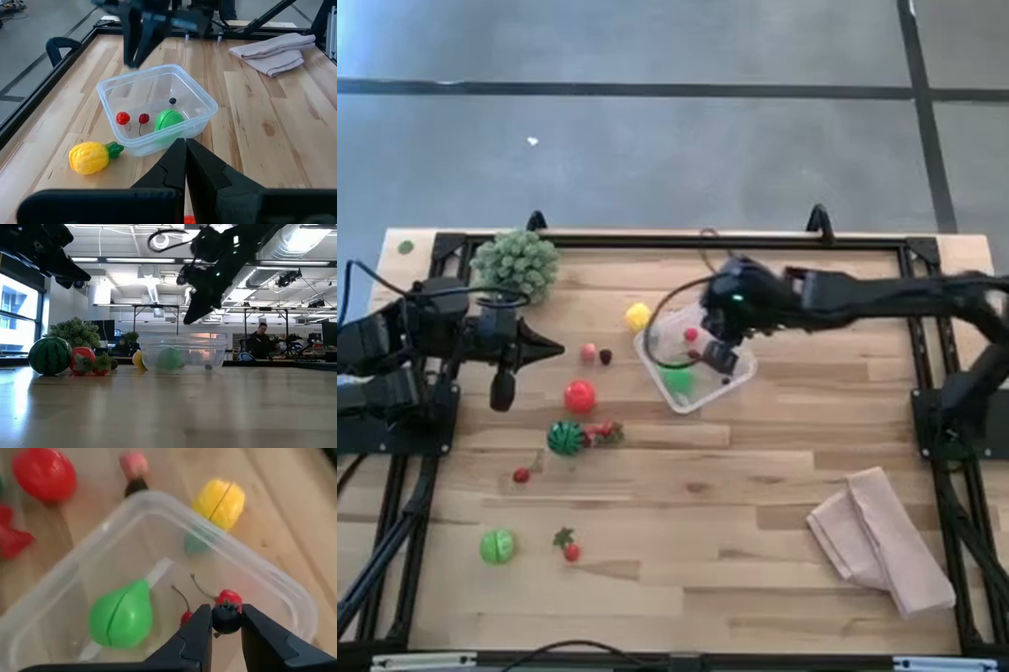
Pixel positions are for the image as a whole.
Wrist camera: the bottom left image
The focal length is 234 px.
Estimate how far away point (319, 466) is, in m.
0.301
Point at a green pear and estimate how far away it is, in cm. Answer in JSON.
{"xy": [121, 616], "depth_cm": 18.4}
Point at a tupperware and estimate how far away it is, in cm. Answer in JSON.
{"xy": [287, 600], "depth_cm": 23.9}
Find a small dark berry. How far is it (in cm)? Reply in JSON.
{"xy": [225, 618], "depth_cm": 9.7}
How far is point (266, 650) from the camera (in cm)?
7.0
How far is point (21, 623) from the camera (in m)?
0.219
